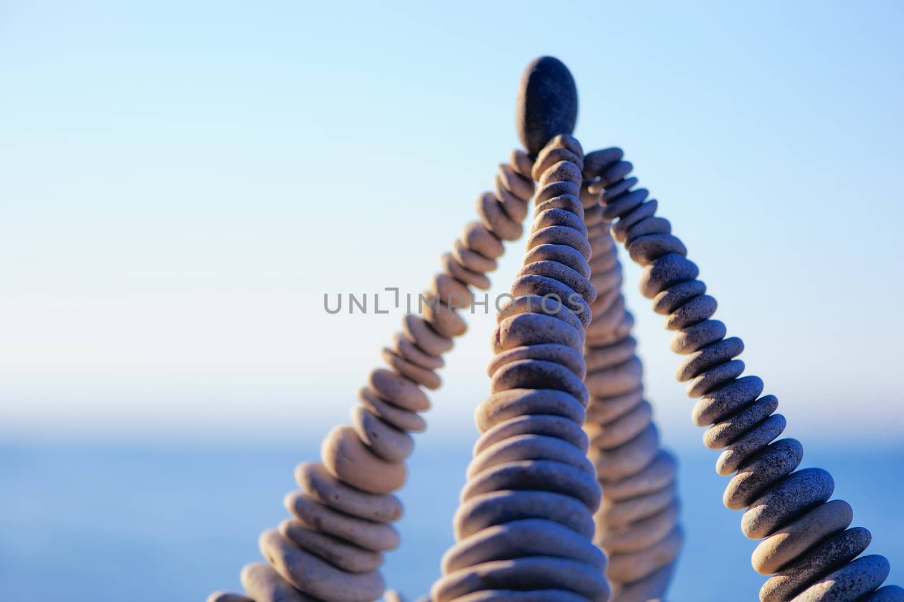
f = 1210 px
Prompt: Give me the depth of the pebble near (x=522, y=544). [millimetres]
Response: 436

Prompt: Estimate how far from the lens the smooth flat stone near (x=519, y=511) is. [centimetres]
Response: 44.4

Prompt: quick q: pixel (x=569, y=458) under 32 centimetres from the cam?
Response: No

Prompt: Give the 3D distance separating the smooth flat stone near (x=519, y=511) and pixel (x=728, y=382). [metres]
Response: 0.148

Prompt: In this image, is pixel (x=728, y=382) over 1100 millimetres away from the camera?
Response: No

